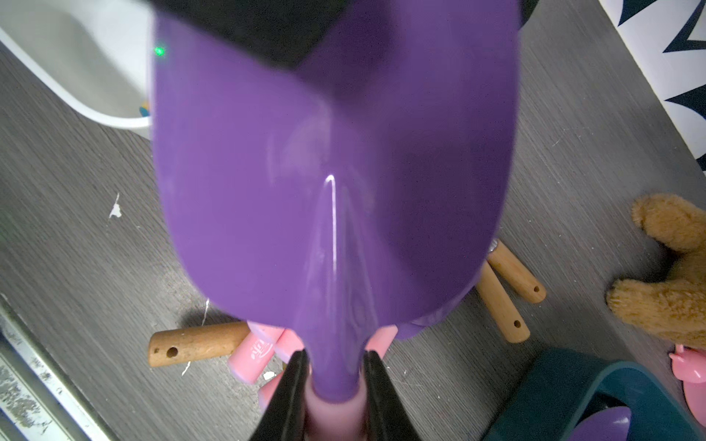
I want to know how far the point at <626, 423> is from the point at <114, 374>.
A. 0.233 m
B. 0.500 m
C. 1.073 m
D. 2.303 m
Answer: B
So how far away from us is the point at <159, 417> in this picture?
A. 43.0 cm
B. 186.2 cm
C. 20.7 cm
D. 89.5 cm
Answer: C
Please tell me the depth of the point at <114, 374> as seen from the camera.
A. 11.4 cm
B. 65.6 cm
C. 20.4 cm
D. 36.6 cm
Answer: C
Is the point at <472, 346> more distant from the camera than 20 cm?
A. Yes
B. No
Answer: A
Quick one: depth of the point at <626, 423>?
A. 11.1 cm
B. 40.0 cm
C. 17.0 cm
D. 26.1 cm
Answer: D
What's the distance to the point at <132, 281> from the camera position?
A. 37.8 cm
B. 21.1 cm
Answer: B
